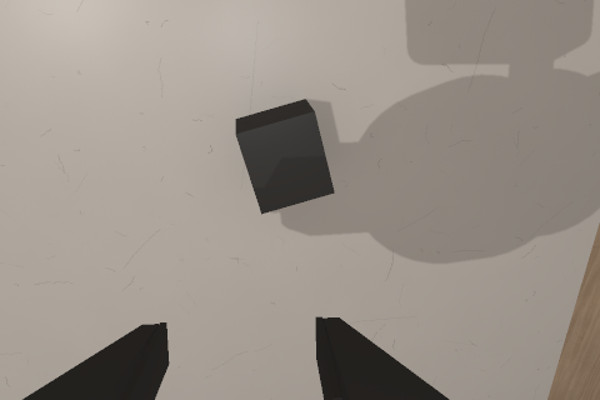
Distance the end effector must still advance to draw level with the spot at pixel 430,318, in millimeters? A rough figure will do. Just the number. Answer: 132
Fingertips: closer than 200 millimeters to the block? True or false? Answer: true
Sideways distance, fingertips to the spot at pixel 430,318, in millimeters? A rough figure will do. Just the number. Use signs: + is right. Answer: +109
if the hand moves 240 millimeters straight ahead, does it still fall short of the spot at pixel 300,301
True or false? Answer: false
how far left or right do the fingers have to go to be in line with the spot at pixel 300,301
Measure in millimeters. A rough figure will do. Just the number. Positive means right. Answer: +26
